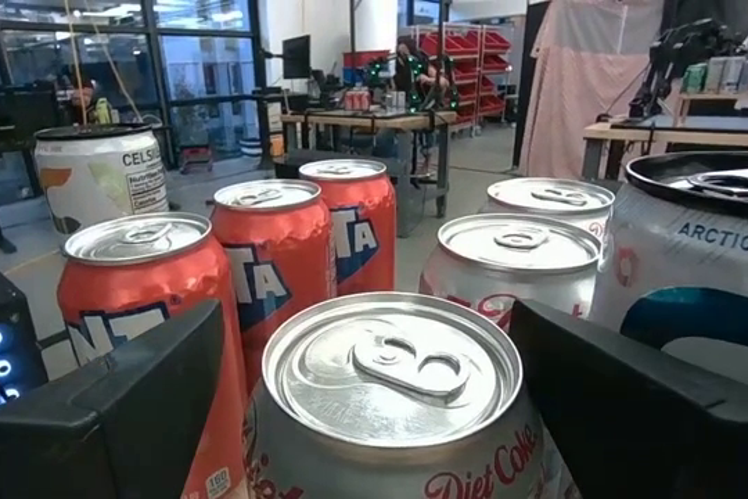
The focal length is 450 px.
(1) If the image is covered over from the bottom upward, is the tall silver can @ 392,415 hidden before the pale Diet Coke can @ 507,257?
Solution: yes
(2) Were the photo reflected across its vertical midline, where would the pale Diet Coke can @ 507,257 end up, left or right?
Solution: left
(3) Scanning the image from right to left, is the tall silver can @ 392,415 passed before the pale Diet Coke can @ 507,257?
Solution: no
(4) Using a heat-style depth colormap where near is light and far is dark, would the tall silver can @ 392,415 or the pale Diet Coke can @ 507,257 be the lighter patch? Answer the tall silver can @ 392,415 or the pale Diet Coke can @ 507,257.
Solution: the tall silver can
